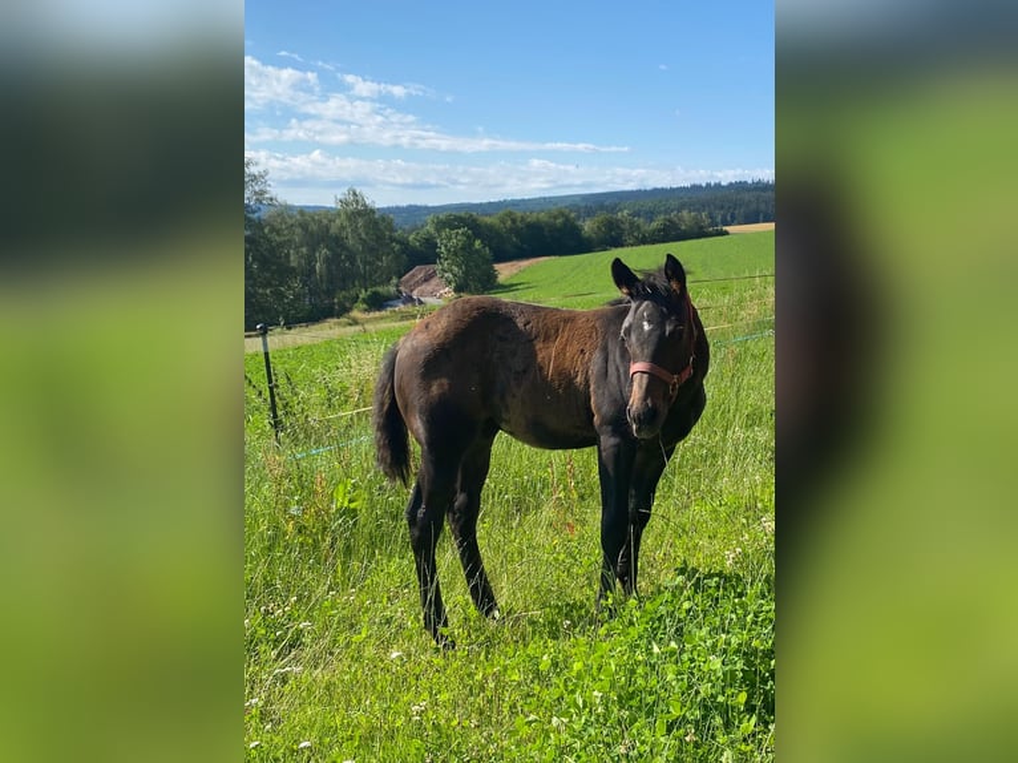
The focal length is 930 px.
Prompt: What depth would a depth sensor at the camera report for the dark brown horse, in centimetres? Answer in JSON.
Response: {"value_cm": 362}

